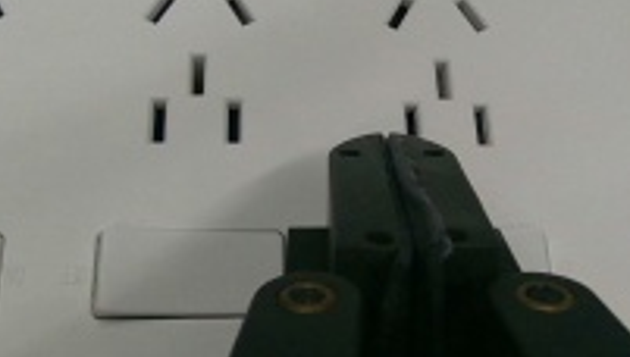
How far would I have to move to get from point (180, 299) to point (79, 95) in a straight line? Give it in inches. Reply in plain English. My estimate is 1.5 in.
Using depth, how far is point (606, 205) from point (252, 126)? Give it in inches. Reply in plain English. 2.4 in or so.
How far does the camera sit from point (180, 299)? Give it in inches. Reply in plain English. Roughly 4.0 in from the viewpoint.
For this image, determine the depth of point (318, 324). Give it in inches. Reply in plain English. About 2.6 in from the camera.
Give me the range from the camera to point (252, 126). Give it in inches. Reply in plain English. Around 4.5 in.
What's the z-distance of point (111, 299) from the camera? Give it in inches. Reply in plain English. 4.0 in or so.
